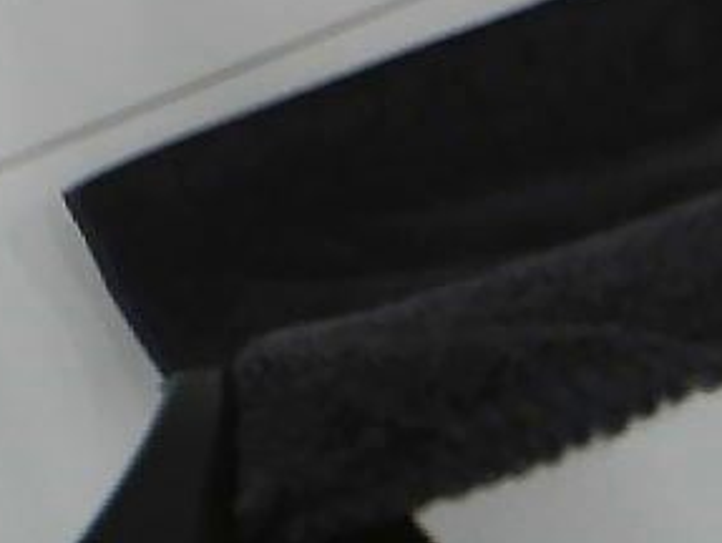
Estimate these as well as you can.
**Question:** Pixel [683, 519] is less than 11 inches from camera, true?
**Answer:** nope

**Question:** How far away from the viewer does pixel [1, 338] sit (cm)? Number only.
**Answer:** 52.7

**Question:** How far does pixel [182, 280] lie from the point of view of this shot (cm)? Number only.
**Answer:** 53.3

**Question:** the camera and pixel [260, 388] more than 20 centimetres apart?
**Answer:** nope

